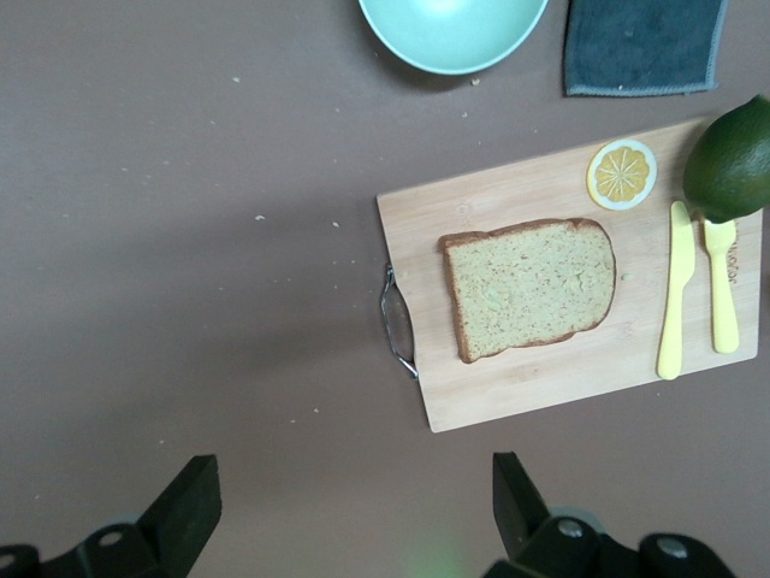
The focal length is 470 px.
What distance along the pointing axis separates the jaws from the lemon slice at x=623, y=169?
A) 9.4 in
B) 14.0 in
A
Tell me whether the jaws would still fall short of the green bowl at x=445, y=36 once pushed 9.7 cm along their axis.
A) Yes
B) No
A
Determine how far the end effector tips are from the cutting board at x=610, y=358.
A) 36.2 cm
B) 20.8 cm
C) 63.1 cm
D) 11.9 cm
A
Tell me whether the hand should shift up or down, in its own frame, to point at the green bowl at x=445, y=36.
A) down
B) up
B
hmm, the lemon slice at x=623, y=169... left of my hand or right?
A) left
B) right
B
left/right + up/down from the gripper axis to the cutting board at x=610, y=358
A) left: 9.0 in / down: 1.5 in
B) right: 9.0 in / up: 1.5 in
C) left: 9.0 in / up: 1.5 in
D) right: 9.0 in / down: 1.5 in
D
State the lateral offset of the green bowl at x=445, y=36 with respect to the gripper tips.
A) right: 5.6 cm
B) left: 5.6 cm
A
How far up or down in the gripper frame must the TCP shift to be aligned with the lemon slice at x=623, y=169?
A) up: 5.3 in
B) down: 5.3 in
A
